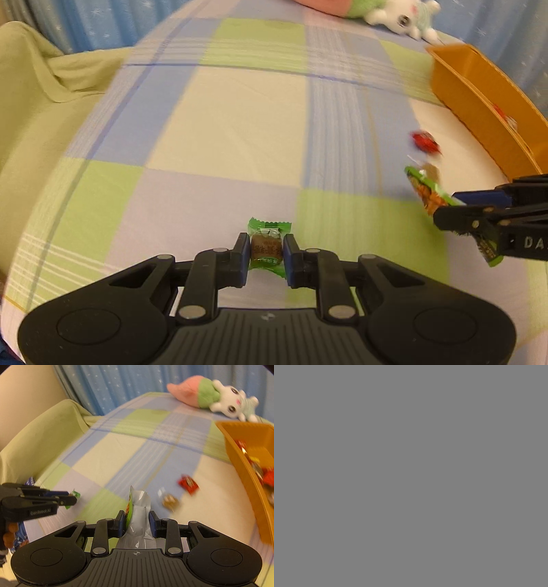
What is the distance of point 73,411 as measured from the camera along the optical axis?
39.76 inches

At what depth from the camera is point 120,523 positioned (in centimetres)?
9.9

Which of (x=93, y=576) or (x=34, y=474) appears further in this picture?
(x=34, y=474)

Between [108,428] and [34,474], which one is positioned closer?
[108,428]

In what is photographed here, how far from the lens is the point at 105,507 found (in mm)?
232

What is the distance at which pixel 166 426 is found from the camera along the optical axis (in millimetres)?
341

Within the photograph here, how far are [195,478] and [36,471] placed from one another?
128.6 cm

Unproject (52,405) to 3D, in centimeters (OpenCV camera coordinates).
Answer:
(-91.3, -85.2, 97.2)

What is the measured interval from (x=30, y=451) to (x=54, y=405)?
60.3 centimetres

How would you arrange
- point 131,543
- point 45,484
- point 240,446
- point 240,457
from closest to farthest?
point 131,543 < point 240,457 < point 240,446 < point 45,484

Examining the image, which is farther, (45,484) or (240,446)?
(45,484)

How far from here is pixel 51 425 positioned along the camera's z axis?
0.89 meters

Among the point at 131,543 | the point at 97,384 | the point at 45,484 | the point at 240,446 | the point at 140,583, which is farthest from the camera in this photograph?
the point at 97,384

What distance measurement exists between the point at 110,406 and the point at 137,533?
1.17m

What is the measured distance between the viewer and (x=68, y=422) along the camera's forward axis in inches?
40.06

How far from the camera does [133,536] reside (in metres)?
0.11

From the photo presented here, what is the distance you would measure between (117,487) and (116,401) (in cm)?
94.0

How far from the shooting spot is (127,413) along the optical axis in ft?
1.50

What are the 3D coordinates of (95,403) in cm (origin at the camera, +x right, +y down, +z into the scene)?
(-40.7, -80.6, 105.2)

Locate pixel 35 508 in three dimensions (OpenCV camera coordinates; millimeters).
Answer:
(-126, 32, 122)

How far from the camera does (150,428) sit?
353 mm

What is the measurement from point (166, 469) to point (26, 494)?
272 millimetres

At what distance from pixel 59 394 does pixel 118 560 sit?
1626 millimetres
